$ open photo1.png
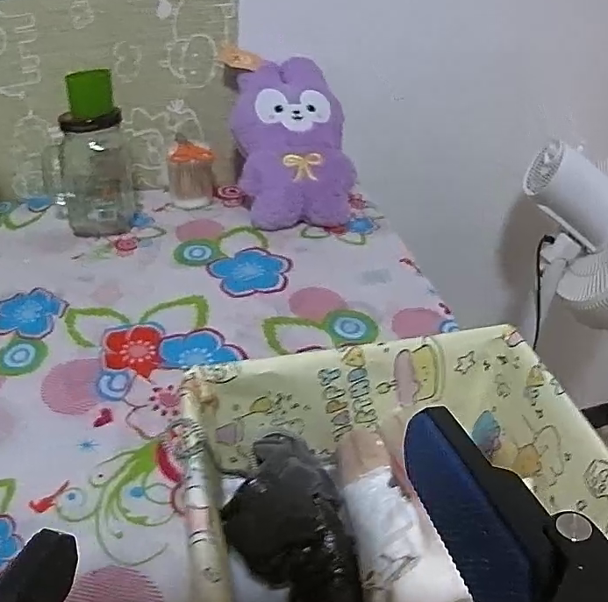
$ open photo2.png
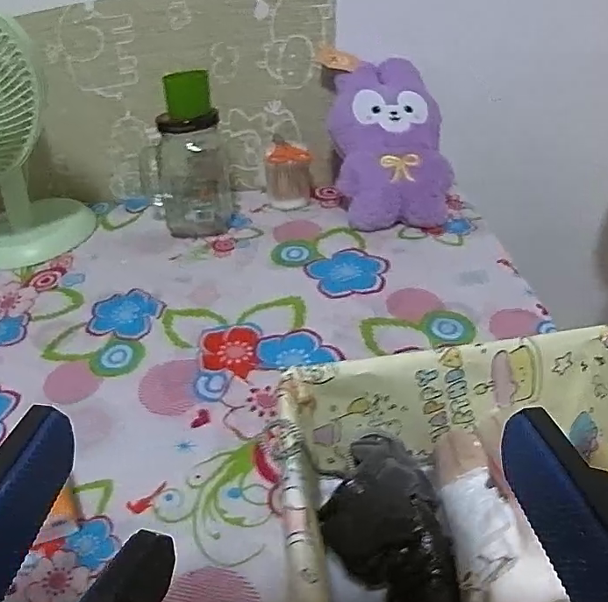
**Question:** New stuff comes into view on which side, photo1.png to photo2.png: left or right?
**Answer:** left

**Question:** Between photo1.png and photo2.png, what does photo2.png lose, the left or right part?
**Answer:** right

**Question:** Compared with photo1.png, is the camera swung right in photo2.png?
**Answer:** no

